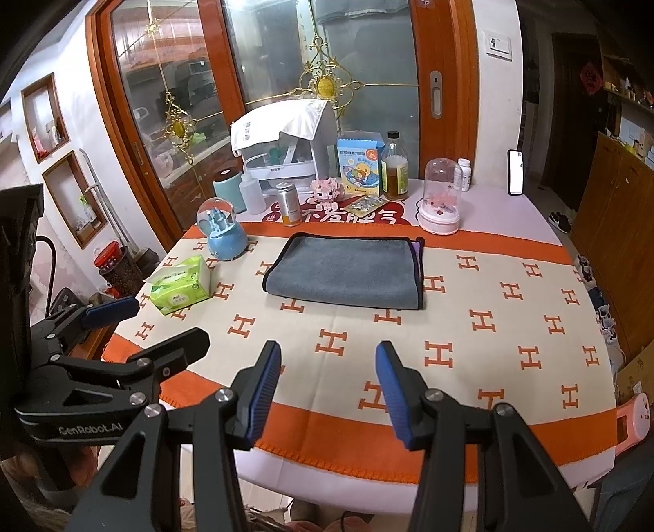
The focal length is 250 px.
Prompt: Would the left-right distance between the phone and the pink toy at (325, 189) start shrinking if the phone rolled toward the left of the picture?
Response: Yes.

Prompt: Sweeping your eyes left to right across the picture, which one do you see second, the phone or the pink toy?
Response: The phone.

